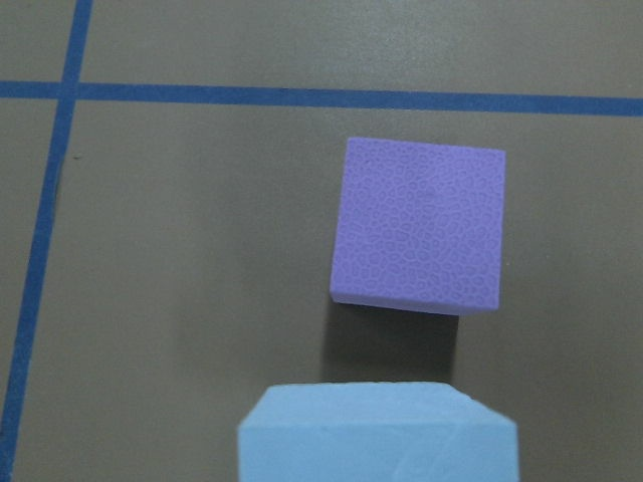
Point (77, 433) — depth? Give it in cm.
22.4 centimeters
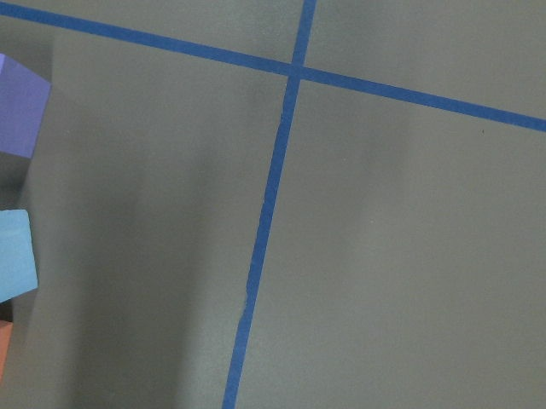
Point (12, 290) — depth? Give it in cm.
28.1 centimeters
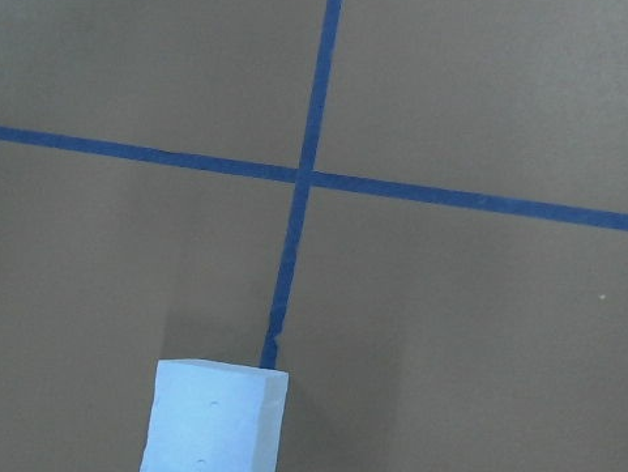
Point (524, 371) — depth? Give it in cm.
33.8 centimeters
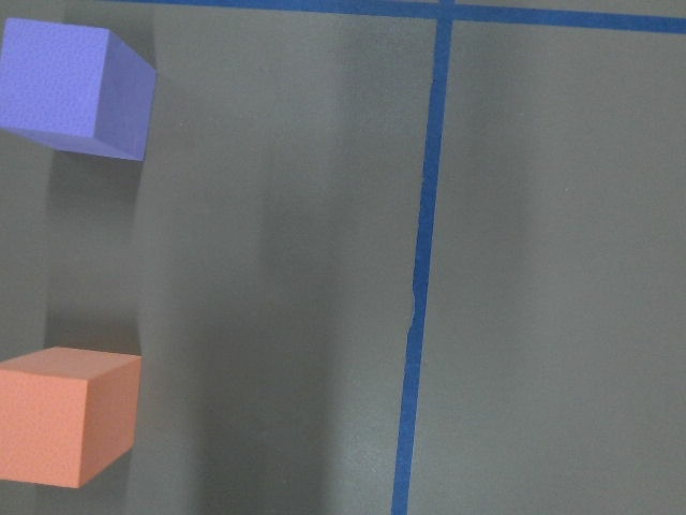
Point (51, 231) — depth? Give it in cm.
33.4 centimeters
